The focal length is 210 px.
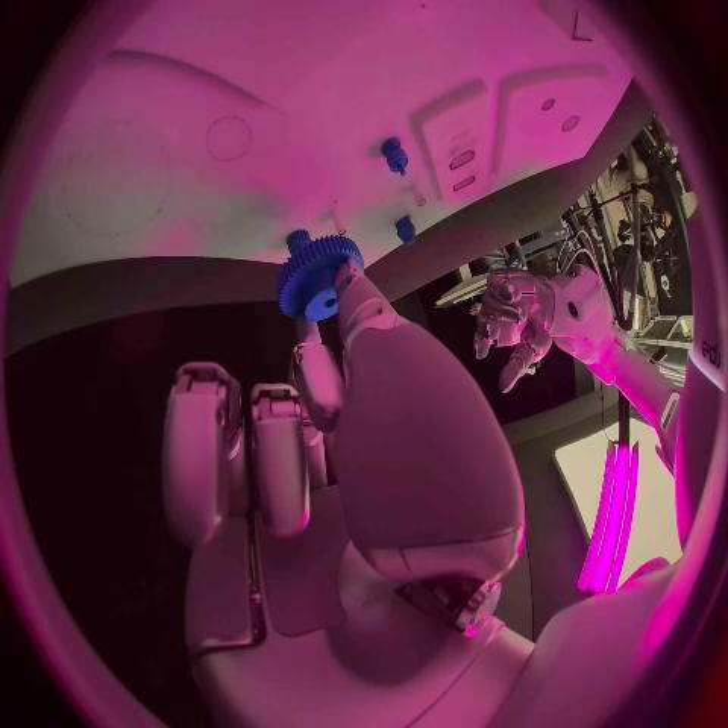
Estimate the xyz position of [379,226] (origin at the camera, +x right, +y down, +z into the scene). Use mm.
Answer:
(24, -122, 206)

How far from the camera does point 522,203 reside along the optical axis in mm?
237

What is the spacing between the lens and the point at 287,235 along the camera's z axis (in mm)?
158

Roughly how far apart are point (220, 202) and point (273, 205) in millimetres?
38

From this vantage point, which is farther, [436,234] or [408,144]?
[436,234]

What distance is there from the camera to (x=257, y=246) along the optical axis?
0.494 feet

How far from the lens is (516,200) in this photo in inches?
8.83

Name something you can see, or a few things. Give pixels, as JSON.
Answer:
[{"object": "gear", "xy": [319, 276]}]

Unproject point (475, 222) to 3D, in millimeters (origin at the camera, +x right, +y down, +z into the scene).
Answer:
(194, -188, 274)

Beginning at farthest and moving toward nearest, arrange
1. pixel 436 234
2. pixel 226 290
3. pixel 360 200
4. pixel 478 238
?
pixel 478 238, pixel 436 234, pixel 226 290, pixel 360 200

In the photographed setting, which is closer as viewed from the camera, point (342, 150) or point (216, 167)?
point (216, 167)

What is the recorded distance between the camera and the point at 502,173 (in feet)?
0.471

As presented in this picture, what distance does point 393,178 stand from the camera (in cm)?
13.9

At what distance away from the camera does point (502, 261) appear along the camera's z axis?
4.033 ft

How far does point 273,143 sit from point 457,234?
325mm

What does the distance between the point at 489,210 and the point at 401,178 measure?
20.2 cm

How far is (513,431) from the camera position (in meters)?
2.277

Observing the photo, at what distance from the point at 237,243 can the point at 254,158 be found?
6.8 cm
